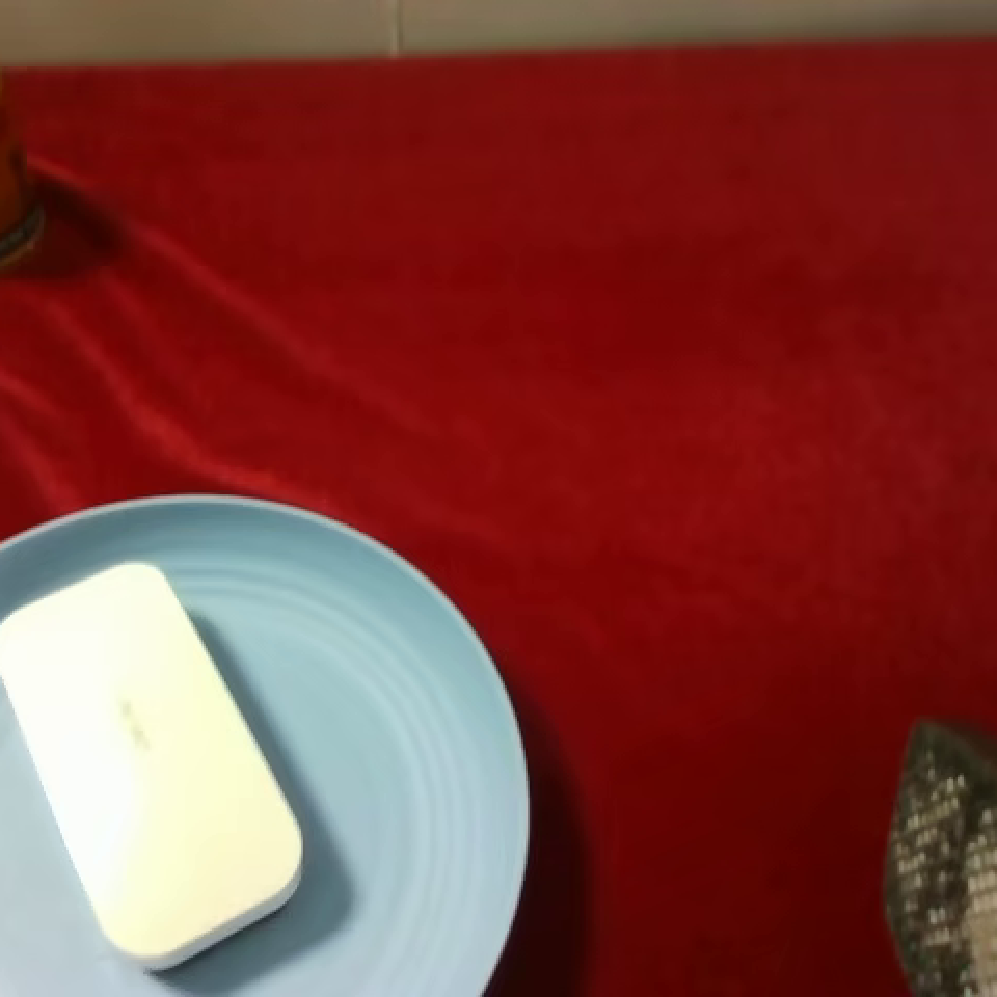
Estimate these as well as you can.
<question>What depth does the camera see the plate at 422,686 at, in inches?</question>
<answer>16.1 in</answer>
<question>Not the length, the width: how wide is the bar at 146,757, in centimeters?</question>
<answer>6.1 cm</answer>
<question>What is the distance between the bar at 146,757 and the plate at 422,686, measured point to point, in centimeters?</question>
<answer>9.0 cm</answer>
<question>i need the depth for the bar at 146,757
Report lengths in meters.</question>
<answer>0.383 m</answer>
